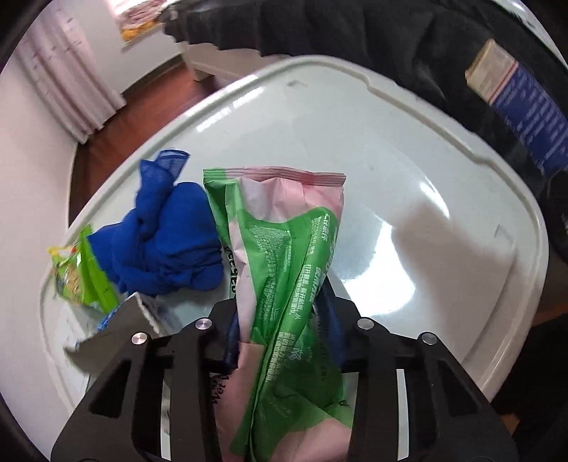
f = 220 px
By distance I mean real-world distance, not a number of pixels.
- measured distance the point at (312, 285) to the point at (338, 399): 6.7 centimetres
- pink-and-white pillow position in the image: Not in the image
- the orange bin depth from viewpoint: Orange bin not found
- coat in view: False
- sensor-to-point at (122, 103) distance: 108.6 centimetres
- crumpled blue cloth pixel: (167, 238)
